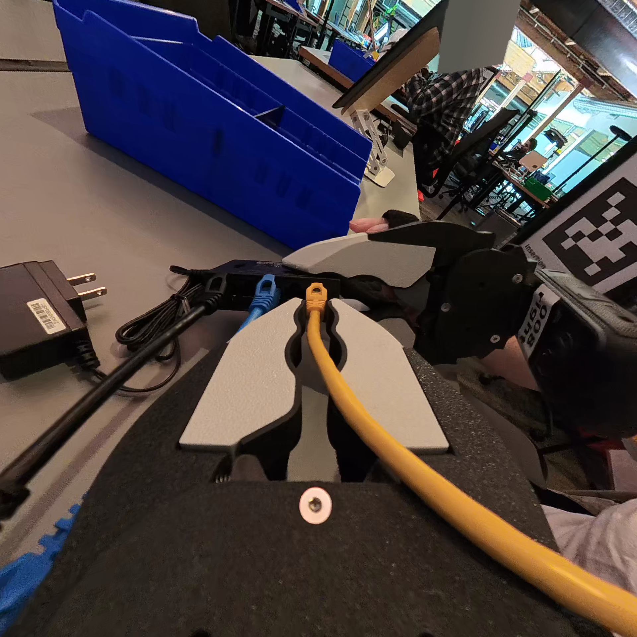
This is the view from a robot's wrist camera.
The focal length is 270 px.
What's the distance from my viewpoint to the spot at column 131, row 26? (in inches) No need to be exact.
Looks like 11 in.
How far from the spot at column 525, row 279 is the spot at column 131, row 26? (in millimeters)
Approximately 430 mm.
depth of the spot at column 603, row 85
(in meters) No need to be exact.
Approximately 4.67 m.
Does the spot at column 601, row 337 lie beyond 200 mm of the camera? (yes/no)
No.
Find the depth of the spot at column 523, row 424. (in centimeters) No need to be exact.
Estimated at 159 cm.
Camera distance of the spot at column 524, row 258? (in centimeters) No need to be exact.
The spot at column 524, row 258 sits about 15 cm away.
